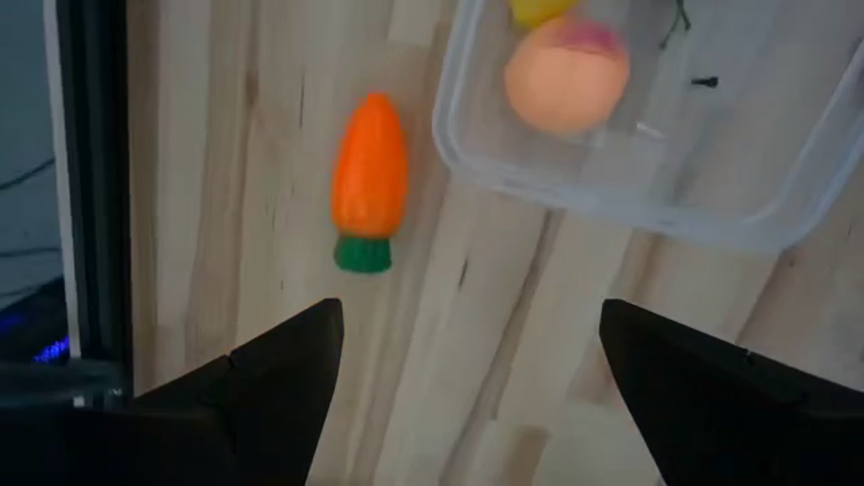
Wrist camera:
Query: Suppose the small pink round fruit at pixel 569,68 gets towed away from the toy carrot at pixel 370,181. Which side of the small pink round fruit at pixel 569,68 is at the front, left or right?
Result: right
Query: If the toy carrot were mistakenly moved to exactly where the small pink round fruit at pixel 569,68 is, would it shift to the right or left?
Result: right
